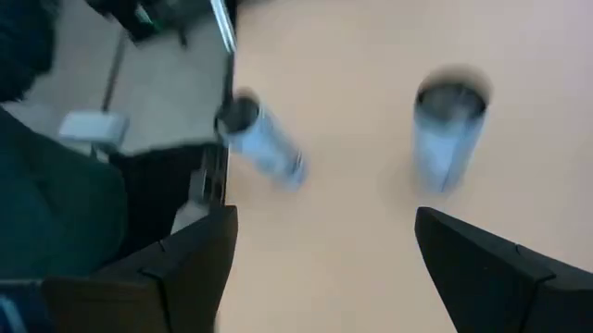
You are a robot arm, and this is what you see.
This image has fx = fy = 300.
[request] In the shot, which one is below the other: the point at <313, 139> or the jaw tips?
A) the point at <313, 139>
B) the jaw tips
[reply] B
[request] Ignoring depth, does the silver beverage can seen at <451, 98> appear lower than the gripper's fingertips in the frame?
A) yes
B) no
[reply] B
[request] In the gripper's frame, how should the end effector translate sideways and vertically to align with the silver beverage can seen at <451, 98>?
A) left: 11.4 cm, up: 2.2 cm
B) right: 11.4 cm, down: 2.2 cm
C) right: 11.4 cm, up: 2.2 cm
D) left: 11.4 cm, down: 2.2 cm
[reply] C
